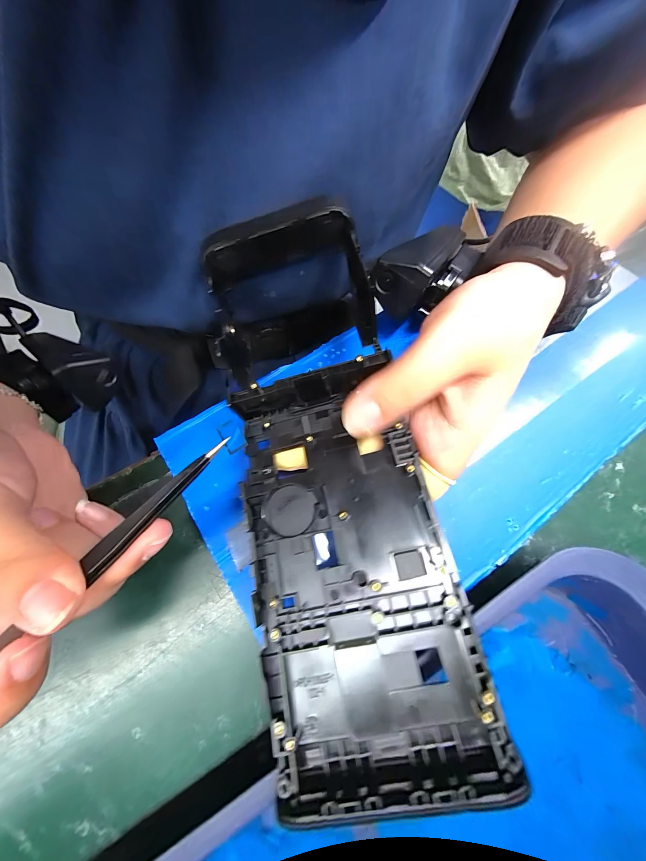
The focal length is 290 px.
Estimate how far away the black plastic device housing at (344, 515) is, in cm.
12.0
